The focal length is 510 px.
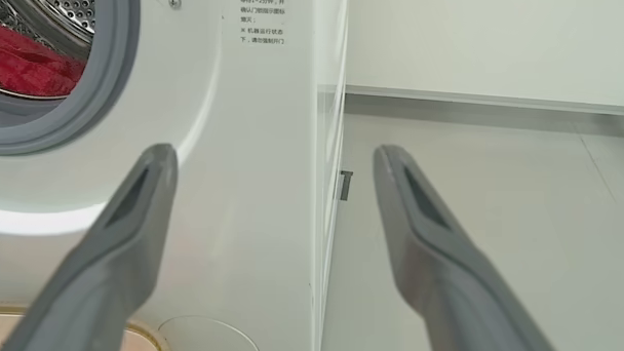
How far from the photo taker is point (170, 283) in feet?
1.36

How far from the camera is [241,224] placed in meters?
0.37

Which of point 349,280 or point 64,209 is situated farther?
point 349,280

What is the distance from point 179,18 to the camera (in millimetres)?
297

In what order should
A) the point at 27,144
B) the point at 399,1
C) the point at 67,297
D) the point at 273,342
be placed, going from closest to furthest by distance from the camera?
the point at 67,297, the point at 27,144, the point at 273,342, the point at 399,1

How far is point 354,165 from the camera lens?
2.777 feet

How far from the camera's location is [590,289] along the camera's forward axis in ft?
2.14

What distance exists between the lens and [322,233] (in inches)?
17.75

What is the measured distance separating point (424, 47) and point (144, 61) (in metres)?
0.64

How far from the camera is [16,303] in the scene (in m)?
0.43

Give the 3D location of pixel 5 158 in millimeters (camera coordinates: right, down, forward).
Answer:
(-245, -13, 376)

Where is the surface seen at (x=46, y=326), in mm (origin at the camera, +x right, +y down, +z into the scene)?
(-34, 20, 62)

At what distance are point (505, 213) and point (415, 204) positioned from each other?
0.72 meters

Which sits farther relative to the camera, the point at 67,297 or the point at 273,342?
the point at 273,342

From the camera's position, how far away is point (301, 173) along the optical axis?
0.34 meters

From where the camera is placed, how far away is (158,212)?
0.09 meters

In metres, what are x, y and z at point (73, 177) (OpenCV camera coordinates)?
(-0.188, 0.001, 0.379)

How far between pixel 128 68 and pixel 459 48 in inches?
26.27

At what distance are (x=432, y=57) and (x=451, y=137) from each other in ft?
0.48

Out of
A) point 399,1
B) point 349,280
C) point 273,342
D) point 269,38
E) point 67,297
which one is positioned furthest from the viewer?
point 399,1

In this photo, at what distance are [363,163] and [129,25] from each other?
0.59 m

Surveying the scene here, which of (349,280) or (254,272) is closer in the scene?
(254,272)

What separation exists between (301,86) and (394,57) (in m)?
0.62
